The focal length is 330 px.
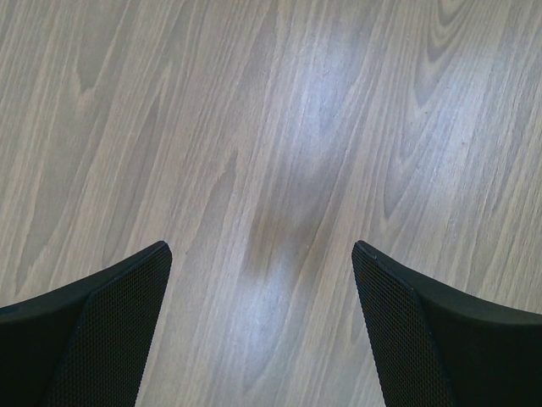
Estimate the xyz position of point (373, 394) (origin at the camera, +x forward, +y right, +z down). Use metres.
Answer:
(0.256, 0.078, 0.145)

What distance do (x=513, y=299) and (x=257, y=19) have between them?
304 millimetres

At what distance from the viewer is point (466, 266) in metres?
0.25

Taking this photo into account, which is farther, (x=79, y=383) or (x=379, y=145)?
(x=379, y=145)

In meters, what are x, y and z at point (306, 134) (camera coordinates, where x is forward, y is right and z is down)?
(0.271, 0.027, -0.060)

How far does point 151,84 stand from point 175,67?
0.087 feet

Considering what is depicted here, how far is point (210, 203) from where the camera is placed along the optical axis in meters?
0.28

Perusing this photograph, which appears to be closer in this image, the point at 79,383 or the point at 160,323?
the point at 79,383

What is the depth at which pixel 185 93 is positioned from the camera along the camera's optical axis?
0.29 m

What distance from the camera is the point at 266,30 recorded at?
279 mm

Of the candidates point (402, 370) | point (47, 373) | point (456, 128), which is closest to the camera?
point (47, 373)

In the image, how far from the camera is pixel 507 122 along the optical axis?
0.25m

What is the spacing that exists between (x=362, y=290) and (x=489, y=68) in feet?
0.74

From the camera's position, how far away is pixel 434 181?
25.7 centimetres

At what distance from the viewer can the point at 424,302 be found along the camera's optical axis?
81mm

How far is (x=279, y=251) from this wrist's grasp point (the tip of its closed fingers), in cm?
12.2

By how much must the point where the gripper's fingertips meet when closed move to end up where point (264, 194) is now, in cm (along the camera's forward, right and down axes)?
(12.4, -0.1, -2.7)

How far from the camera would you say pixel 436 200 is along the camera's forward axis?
0.26 metres

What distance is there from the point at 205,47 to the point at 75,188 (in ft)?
0.56

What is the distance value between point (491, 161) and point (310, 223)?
147 mm

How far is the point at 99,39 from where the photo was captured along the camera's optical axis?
0.30 metres

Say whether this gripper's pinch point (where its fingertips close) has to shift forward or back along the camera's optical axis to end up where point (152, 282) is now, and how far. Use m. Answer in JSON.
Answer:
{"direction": "back", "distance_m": 0.021}

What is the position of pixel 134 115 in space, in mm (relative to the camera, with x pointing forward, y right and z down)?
(291, -123, -82)

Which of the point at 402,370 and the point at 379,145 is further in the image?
the point at 379,145

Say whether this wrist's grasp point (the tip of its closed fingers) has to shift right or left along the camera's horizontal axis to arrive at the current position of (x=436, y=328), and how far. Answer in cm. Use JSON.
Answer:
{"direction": "right", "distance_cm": 4.3}

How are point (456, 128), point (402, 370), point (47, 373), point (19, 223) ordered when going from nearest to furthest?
point (47, 373) < point (402, 370) < point (456, 128) < point (19, 223)

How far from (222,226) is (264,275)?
5.3cm
